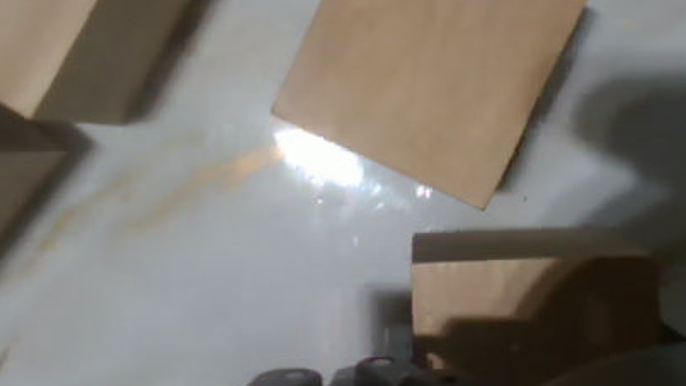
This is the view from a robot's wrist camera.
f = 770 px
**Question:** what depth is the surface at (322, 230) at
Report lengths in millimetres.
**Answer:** Around 255 millimetres.

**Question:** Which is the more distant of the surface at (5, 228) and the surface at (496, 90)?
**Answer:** The surface at (5, 228).

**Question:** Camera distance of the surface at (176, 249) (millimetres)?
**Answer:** Around 260 millimetres.

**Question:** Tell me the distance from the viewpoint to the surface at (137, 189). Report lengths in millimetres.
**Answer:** Around 260 millimetres.

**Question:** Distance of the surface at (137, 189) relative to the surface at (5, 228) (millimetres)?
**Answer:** Around 44 millimetres.

